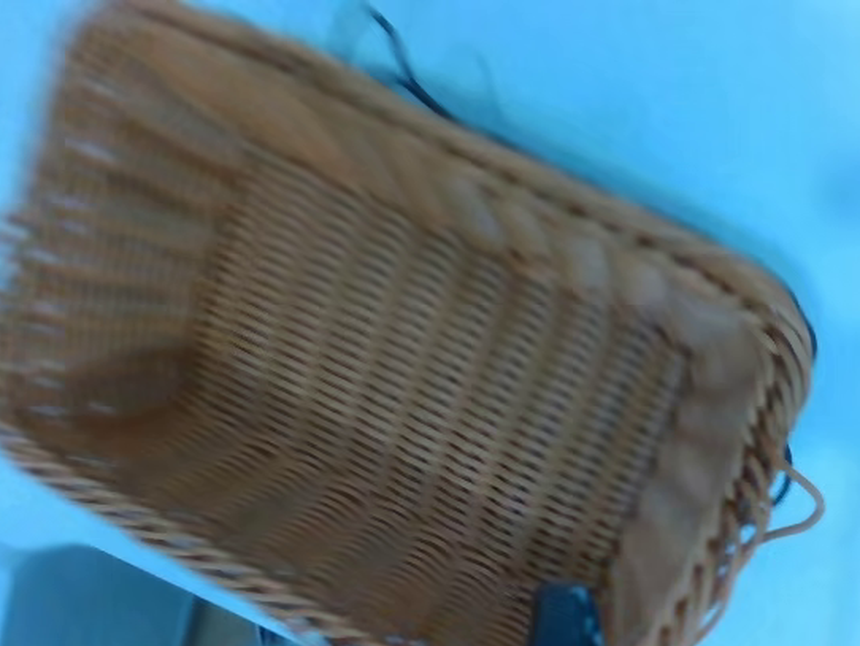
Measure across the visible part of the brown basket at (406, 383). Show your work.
Actual span: about 20.8 cm
Edges: (270, 614), (504, 147)
Span in the image = sqrt((504 - 270)^2 + (614 - 147)^2) = 522 px
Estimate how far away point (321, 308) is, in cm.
46.5
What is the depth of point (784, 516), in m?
0.42
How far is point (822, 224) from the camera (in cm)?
39.3
